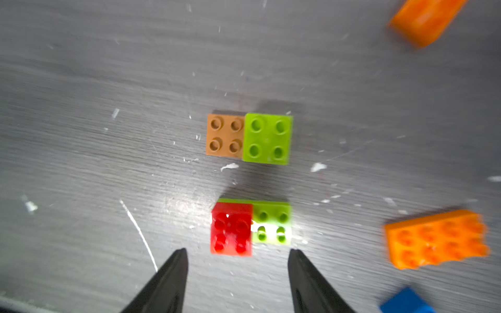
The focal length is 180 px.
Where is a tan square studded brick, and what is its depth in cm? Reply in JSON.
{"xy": [225, 135], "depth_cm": 14.0}
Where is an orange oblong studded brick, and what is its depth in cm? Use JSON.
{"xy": [436, 238], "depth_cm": 13.3}
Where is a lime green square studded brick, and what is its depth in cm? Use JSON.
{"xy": [268, 139], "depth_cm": 11.8}
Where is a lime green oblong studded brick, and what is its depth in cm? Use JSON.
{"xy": [273, 226], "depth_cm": 14.2}
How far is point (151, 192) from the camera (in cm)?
16.2
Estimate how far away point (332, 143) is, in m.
0.14
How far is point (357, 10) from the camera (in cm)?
13.3
